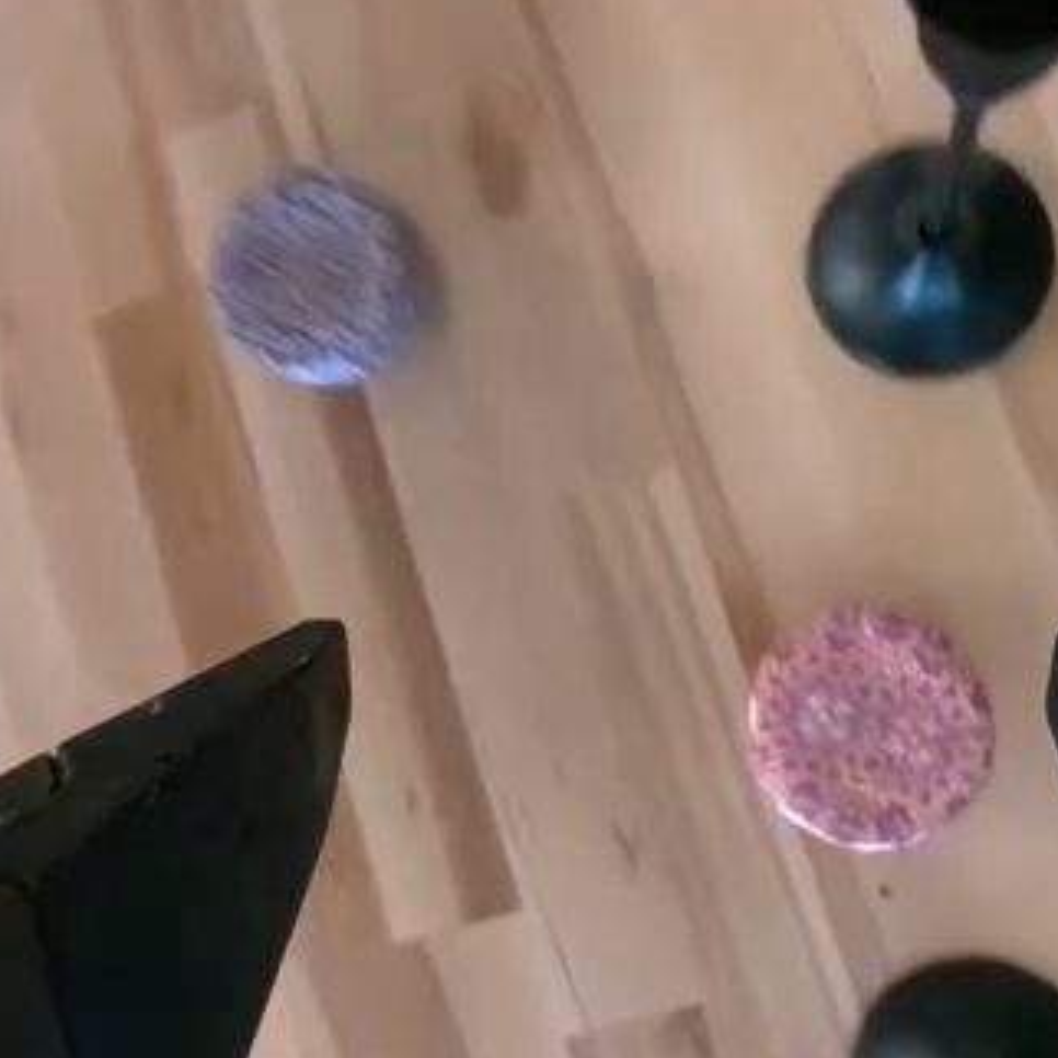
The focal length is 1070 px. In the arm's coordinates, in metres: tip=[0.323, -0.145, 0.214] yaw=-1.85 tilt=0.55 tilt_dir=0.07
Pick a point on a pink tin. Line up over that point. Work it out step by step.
Pink tin: at (869, 724)
Spot straight below the gripper: (787, 688)
Error right in the picture ~ 0.020 m
Error up in the picture ~ -0.009 m
Picture right, in the arm's axes = (cos(yaw), sin(yaw)) = (cos(-1.85), sin(-1.85)) = (-0.276, -0.961)
Picture up, in the arm's axes = (-sin(yaw), cos(yaw)) = (0.961, -0.276)
Move = error right * picture right + error up * picture up = 0.020 * (-0.276, -0.961) + (-0.009) * (0.961, -0.276) = (-0.014, -0.017) m
Goal = tip + move = (0.323, -0.145) + (-0.014, -0.017) = (0.309, -0.162) m
Distance to move = sqrt((-0.014)**2 + (-0.017)**2) = 0.022 m
Lined up to begin with (within 0.02 m)? 0.022 >= 0.02, so no
